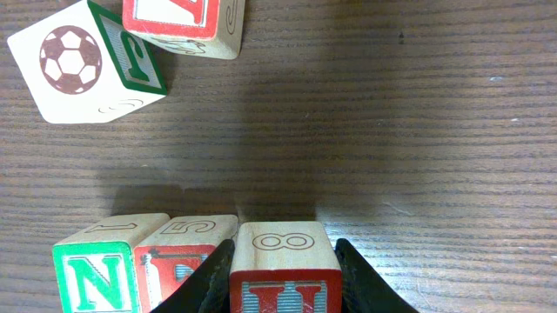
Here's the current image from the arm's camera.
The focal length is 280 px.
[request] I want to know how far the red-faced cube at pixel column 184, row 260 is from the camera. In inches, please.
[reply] 3.7
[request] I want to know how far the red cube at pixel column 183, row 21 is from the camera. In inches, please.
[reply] 3.3
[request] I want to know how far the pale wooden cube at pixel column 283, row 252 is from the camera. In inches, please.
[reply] 3.2
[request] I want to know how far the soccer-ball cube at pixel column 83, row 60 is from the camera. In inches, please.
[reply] 3.5
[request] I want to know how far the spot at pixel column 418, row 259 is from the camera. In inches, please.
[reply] 4.6
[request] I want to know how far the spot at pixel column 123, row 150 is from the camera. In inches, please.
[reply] 4.8
